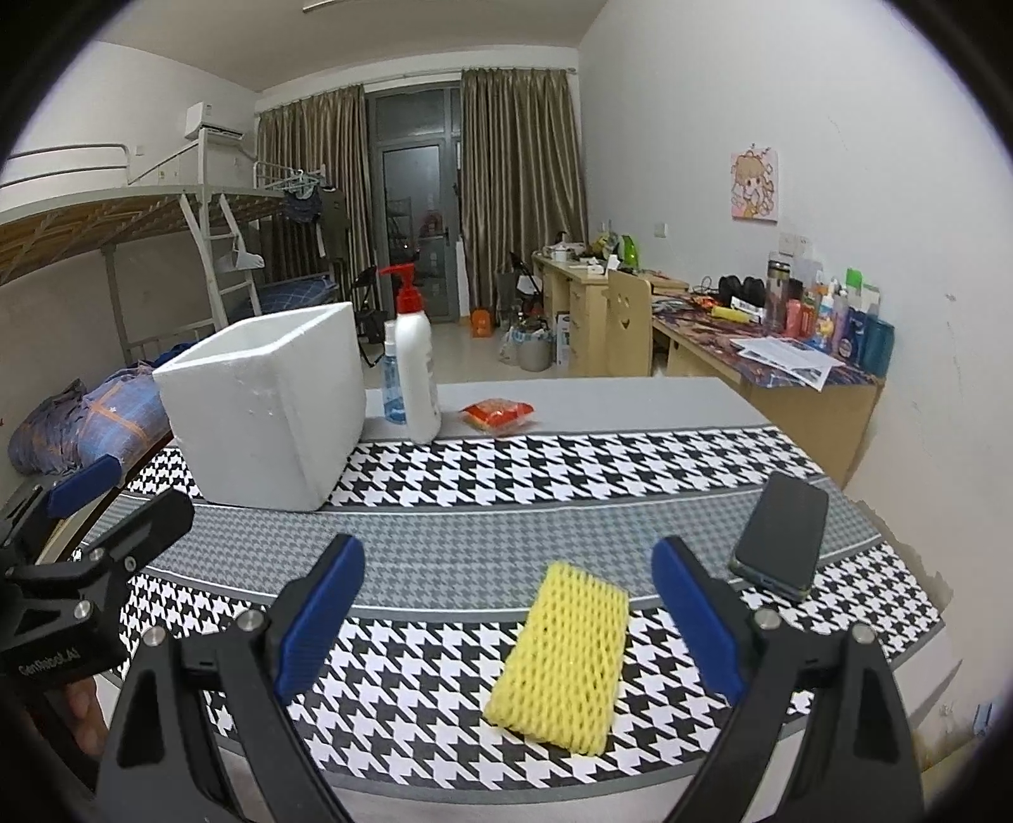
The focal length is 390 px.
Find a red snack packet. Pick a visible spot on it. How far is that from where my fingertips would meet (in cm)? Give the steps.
Where the fingertips would meet: pixel (510, 538), depth: about 12.9 cm
Red snack packet: pixel (497, 415), depth: about 44.6 cm
Forward = object depth - fingertip depth = 44.6 - 12.9 = 31.7 cm
Right of the fingertips: about -1.1 cm
Down from the fingertips: about -5.5 cm
Distance = sqrt(forward^2 + right^2 + down^2) = sqrt(31.7^2 + (-1.1)^2 + (-5.5)^2) = 32.2 cm
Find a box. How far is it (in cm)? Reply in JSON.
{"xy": [265, 404], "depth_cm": 27.2}
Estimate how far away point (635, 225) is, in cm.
227.9
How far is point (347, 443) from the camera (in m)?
0.404
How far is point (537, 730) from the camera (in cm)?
15.0
